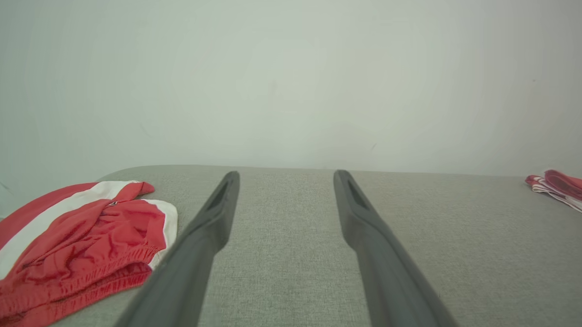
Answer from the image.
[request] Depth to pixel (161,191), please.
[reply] Approximately 36.1 centimetres.
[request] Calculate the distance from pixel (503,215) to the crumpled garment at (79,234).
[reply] Somewhere around 55.6 centimetres.
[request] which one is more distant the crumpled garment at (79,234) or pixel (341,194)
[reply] That's the crumpled garment at (79,234).
